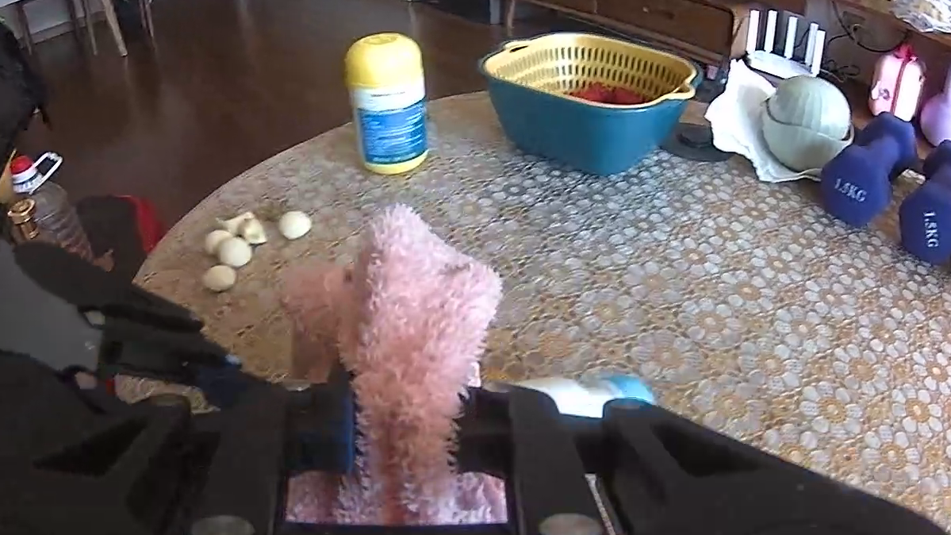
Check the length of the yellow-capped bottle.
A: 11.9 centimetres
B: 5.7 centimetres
A
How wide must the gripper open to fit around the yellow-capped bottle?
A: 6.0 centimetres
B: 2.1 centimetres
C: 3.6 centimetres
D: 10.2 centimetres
A
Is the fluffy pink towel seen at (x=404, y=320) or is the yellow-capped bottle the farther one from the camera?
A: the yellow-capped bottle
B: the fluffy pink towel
A
